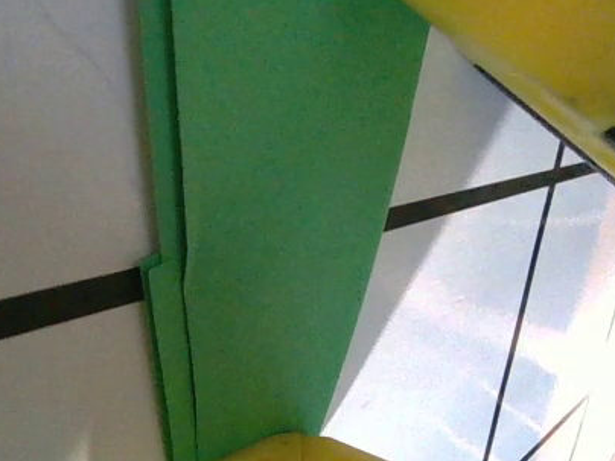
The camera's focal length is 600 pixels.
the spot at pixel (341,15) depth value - 7.2 cm
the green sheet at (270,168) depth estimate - 7.1 cm
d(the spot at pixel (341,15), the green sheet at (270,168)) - 2.0 cm
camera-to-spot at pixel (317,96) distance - 7.4 cm
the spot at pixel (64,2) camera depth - 4.9 cm
